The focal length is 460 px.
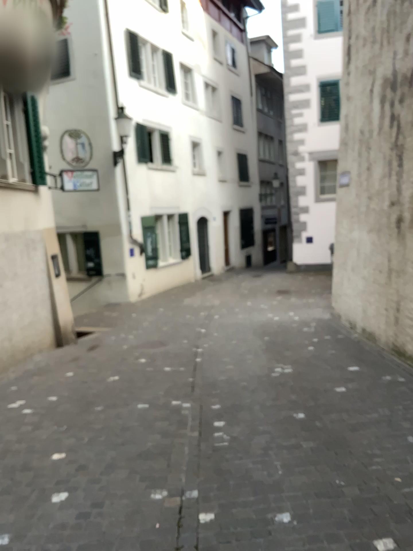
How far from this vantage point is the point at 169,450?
346 centimetres

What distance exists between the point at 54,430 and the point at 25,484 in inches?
38.2

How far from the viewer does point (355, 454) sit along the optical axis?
10.3 ft

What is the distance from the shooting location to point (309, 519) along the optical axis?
7.89ft

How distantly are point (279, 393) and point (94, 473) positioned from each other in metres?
2.09

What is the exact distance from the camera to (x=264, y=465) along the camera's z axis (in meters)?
3.09

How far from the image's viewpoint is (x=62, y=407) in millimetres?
4594

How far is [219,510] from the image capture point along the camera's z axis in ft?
8.45

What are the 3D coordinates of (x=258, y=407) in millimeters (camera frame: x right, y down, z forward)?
(485, 1267, 4277)

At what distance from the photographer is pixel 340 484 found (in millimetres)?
2738

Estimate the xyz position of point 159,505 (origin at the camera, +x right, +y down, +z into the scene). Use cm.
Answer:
(-27, 136, 267)

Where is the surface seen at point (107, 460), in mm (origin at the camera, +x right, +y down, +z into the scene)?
(-701, 1365, 3311)

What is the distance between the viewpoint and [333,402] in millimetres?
4211

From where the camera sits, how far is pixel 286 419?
12.8 feet
